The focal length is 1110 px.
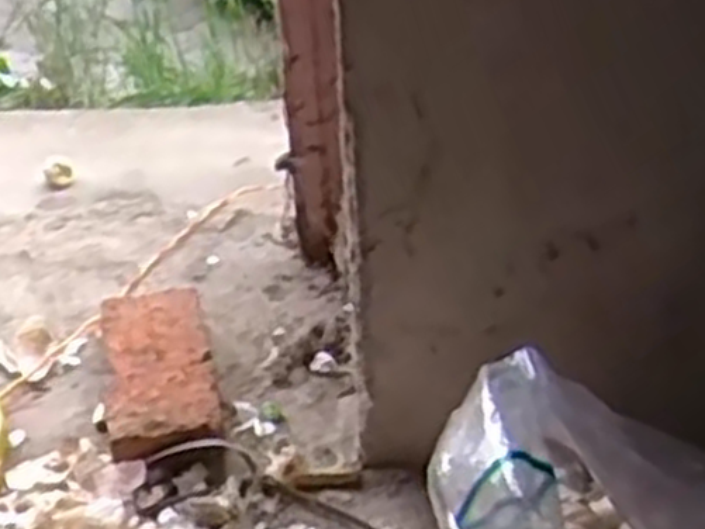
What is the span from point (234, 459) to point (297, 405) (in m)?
0.10

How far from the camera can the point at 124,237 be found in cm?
134.5

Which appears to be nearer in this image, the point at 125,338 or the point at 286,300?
the point at 125,338

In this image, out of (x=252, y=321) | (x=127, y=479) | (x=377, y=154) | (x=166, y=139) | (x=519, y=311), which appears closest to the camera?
(x=377, y=154)

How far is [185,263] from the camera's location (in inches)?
51.11

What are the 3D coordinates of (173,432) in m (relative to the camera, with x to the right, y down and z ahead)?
(-0.169, 0.159, 1.041)

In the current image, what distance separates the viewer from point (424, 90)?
2.765 ft

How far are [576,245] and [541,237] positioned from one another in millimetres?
28

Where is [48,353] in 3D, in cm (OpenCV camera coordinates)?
(-32.8, 9.7, 117.6)

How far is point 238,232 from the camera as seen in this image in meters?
1.34

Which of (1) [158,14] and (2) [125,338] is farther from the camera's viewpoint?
(1) [158,14]

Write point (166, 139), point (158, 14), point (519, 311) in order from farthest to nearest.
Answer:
point (158, 14) → point (166, 139) → point (519, 311)

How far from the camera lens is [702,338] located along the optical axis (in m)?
1.03

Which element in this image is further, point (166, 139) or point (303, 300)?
point (166, 139)

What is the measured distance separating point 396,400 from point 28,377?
421 mm

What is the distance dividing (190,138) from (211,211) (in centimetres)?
36.4

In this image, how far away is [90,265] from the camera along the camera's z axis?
1314 mm

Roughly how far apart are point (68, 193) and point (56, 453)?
56.7 centimetres

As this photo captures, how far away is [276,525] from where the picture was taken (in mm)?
1014

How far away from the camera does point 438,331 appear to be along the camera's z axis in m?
0.95

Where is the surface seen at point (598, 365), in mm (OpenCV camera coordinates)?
(216, 88, 995)

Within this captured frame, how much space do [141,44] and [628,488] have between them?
188.1 centimetres

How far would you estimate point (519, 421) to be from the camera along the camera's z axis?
0.69 metres
